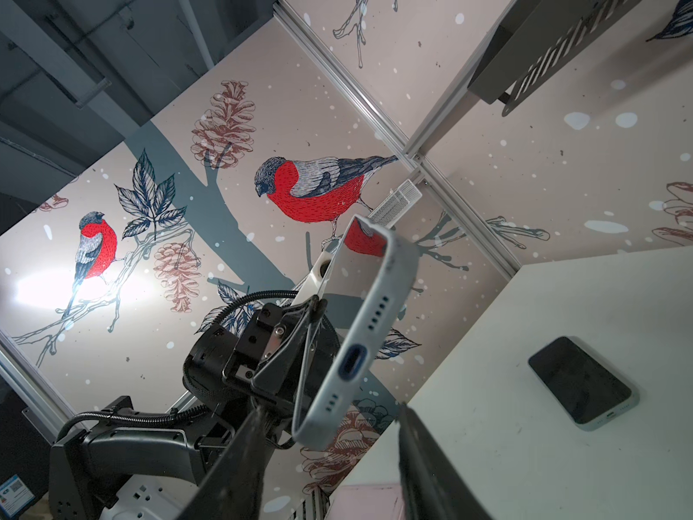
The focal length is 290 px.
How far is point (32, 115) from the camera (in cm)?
237.2
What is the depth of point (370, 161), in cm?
81.5
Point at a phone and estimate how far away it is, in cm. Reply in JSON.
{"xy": [594, 398], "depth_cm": 36.5}
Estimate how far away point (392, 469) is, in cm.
56.1
